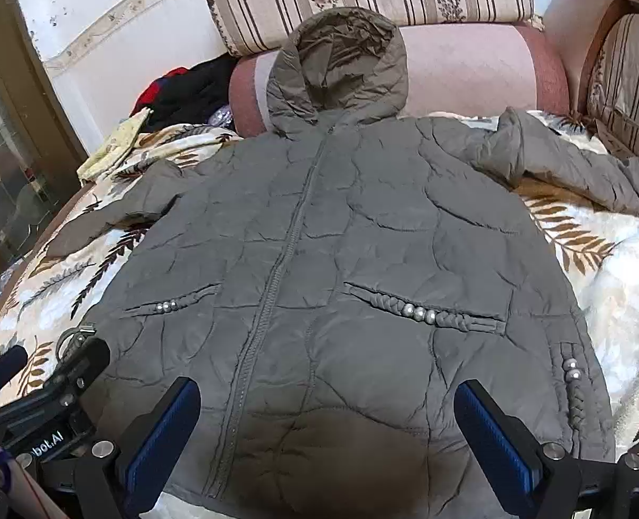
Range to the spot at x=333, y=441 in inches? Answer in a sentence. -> Relative to the camera, the spot at x=333, y=441 sits at a depth of 7.2 in.
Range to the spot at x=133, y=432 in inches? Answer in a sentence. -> Relative to the camera, the spot at x=133, y=432 sits at a depth of 2.8 in.
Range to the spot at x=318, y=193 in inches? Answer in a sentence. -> Relative to the camera, the spot at x=318, y=193 sits at a depth of 16.2 in.
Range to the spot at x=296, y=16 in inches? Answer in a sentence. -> Relative to the camera, the spot at x=296, y=16 sits at a depth of 23.1 in.
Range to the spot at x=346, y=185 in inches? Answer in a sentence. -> Relative to the camera, the spot at x=346, y=185 sits at a depth of 16.2 in.
